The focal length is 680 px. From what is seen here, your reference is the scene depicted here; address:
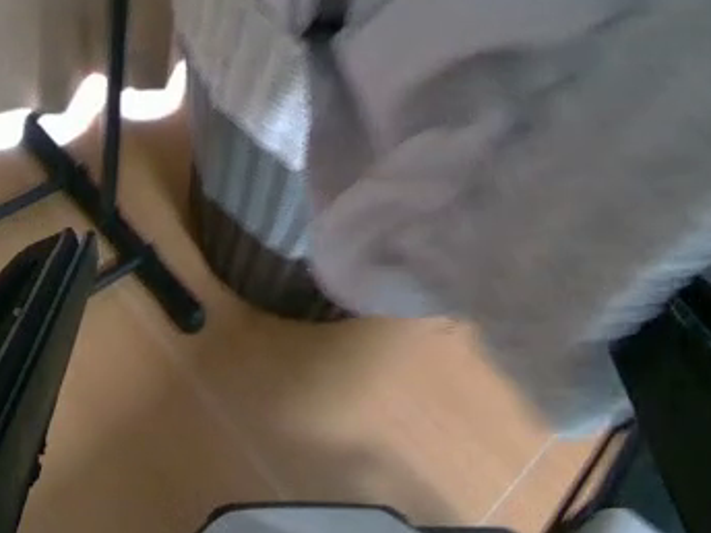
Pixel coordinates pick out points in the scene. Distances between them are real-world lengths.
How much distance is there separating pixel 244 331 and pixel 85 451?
272mm

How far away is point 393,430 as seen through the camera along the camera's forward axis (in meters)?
0.95

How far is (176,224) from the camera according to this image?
100.2 centimetres

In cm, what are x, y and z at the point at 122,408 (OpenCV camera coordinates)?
(-30.0, 18.3, 83.7)

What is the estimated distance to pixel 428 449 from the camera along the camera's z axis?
95.5 centimetres

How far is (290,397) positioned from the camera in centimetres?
93.1

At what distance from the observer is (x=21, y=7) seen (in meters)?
0.77

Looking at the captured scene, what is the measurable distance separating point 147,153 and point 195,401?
398 millimetres

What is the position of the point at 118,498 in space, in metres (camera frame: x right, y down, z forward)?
(-0.287, 0.282, 0.783)

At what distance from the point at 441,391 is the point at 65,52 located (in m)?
0.71

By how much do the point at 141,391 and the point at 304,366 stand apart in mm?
233

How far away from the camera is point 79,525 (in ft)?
2.47

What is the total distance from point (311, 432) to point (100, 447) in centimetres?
27.9

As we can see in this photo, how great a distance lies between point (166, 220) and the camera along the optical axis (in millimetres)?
995

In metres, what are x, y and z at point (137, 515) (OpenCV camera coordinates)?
(-0.264, 0.301, 0.783)

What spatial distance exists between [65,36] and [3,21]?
9.3 centimetres

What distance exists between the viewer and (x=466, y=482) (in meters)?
0.95

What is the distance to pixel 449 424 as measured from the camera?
0.99 m
